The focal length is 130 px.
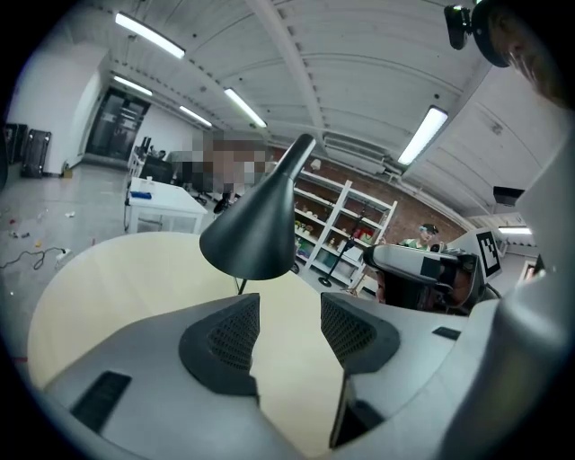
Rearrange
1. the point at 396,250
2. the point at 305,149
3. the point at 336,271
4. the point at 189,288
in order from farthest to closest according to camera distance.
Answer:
the point at 336,271
the point at 189,288
the point at 305,149
the point at 396,250

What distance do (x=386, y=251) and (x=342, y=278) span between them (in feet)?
9.272

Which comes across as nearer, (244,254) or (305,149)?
(244,254)

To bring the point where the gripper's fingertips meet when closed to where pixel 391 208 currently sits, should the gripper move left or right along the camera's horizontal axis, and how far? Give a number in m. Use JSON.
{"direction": "right", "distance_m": 1.904}

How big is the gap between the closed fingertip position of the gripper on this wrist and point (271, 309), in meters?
0.405

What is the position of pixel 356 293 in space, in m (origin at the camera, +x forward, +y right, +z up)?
(2.342, 1.361, -1.276)

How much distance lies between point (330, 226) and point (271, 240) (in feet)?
8.503

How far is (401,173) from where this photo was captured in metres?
2.170

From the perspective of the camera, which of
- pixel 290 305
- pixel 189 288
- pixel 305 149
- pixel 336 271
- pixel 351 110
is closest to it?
pixel 305 149

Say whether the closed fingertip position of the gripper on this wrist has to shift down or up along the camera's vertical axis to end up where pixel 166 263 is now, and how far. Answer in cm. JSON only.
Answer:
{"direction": "down", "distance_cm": 7.3}

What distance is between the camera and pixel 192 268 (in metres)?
0.441

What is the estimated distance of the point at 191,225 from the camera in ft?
7.298

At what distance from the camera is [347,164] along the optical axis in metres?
2.917

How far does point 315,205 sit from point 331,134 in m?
1.610

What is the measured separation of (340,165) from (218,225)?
3.583 meters

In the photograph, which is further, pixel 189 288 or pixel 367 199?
pixel 367 199

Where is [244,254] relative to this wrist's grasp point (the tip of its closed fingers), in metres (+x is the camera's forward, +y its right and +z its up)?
(0.029, -0.053, 0.026)

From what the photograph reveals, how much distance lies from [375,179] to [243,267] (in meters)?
3.562

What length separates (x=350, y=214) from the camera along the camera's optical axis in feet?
8.071

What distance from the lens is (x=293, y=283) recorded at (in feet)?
2.169

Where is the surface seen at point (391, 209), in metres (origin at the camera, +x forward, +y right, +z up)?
(2.110, 1.911, 0.348)

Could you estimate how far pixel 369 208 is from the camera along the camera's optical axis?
2.788 meters

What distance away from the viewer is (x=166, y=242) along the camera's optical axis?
0.484 meters

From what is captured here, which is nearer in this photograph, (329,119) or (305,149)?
(305,149)

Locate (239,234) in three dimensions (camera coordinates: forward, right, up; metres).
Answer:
(0.146, -0.053, -0.006)

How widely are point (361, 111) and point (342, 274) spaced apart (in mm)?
3168

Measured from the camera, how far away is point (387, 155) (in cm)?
195.4
